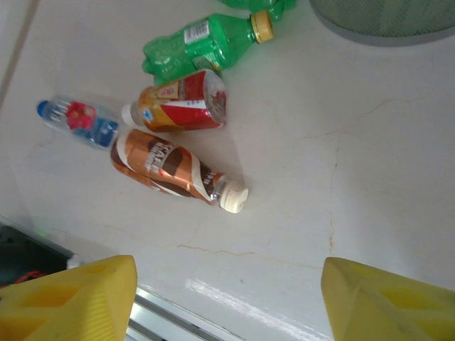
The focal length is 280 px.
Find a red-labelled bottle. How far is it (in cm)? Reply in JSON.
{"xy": [183, 99], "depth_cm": 30.0}
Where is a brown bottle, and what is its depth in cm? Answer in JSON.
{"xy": [166, 165], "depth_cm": 29.8}
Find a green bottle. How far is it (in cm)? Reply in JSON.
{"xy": [202, 39], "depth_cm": 30.5}
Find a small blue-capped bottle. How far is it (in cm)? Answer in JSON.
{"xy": [75, 117], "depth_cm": 38.3}
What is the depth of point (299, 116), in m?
0.302
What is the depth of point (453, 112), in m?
0.244
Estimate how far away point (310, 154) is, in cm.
28.9
